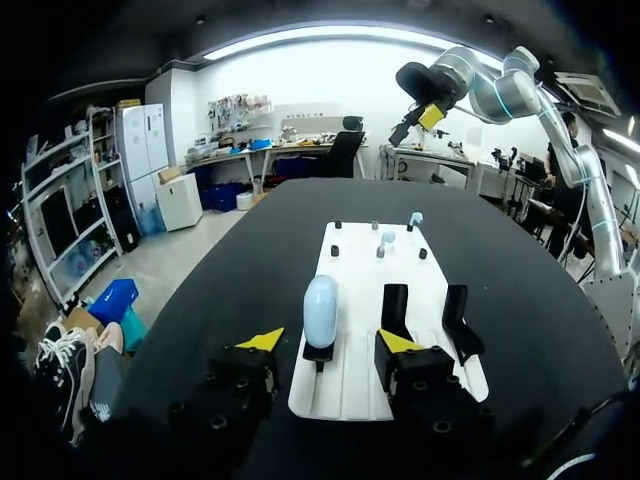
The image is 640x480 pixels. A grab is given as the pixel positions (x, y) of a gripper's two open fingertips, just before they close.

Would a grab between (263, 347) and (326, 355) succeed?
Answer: No

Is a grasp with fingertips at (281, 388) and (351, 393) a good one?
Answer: No

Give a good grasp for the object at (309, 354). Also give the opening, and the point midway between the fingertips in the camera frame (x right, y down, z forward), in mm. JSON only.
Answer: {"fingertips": [[292, 323], [352, 326]], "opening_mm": 46, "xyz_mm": [-10, 56, 153]}

